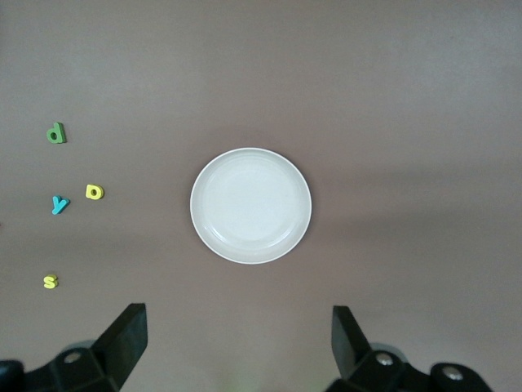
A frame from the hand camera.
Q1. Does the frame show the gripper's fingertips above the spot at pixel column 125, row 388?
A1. yes

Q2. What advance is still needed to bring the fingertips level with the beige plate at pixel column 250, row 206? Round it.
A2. approx. 38 centimeters

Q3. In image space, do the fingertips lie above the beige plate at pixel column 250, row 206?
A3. no

